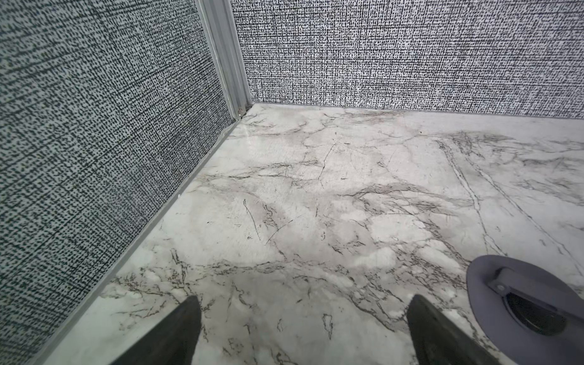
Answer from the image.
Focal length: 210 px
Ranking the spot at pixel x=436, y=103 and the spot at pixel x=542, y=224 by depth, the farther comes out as the spot at pixel x=436, y=103.
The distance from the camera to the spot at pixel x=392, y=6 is thirty-four centimetres.
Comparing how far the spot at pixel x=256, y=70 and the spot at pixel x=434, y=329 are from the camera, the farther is the spot at pixel x=256, y=70.
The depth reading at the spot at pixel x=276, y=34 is forty-one centimetres.
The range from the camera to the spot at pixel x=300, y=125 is thirty-seven centimetres.
